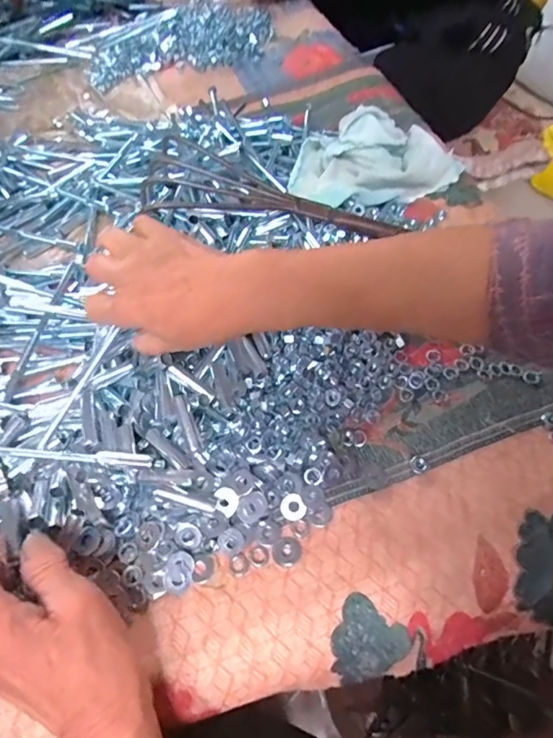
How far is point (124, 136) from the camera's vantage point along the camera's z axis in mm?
562

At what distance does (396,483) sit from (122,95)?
0.678 m

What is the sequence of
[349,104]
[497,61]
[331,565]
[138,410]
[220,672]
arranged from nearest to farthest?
[220,672] < [331,565] < [138,410] < [349,104] < [497,61]

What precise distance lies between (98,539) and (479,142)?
3.321 ft

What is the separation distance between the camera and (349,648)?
0.304 meters

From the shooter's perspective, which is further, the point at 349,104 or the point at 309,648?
the point at 349,104

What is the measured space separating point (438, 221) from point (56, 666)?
51.6cm

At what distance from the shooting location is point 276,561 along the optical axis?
1.064 feet

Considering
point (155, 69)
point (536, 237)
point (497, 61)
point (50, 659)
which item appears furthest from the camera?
point (497, 61)

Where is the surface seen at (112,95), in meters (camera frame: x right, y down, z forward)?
(-0.244, -0.408, 0.703)

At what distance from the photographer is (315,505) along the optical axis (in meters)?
0.347

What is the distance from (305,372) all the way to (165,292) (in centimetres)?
12.7

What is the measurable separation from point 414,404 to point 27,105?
67.7 cm

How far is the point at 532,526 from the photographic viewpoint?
0.334 metres

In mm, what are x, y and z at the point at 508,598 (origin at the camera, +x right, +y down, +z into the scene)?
(161, 160, 327)

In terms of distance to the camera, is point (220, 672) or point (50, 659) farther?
point (220, 672)

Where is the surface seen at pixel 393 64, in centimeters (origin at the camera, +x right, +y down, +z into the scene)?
(22.2, -58.0, 89.8)

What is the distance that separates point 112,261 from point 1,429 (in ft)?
0.533

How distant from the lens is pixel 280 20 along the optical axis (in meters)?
0.786

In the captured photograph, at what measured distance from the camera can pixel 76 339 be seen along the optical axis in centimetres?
42.6

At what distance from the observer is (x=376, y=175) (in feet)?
1.622

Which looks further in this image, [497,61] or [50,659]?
[497,61]

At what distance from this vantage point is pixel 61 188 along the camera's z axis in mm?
523
